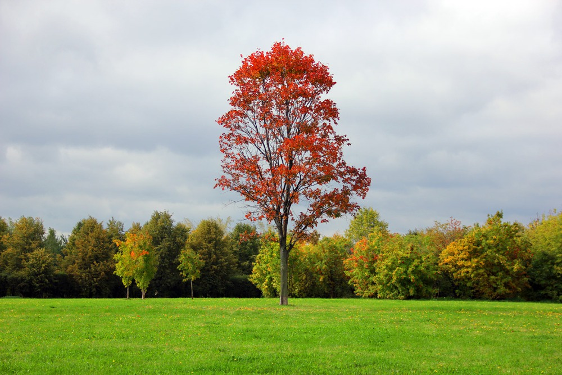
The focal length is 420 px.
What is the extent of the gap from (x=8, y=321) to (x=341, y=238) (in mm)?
38573

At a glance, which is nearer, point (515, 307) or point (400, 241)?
point (515, 307)

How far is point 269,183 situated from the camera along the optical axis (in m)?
23.9

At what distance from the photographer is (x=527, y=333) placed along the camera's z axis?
45.9ft

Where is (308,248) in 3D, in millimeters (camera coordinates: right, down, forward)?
(3236, 7273, 49844)

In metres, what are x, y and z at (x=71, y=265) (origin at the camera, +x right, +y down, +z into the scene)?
(-28.25, 10.54, 56.66)

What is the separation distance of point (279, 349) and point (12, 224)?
279ft

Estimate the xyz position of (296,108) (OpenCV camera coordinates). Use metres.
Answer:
(0.93, -4.77, 25.25)

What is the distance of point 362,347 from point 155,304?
19632 mm

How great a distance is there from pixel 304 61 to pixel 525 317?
17521 millimetres

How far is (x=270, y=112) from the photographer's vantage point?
82.6ft

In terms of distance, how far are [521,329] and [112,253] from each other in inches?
2111

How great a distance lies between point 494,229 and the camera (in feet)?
123

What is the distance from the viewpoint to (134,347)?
10914mm

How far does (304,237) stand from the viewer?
85.5 feet

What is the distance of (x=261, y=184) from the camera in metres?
23.9

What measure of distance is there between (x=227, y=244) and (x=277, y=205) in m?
40.9

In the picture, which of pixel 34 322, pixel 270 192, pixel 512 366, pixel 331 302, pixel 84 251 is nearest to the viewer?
pixel 512 366

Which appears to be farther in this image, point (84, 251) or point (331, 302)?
point (84, 251)

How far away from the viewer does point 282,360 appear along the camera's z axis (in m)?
9.76

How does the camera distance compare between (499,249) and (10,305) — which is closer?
(10,305)

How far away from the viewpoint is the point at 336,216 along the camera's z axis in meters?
24.8

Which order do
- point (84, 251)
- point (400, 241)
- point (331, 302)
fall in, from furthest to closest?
1. point (84, 251)
2. point (400, 241)
3. point (331, 302)
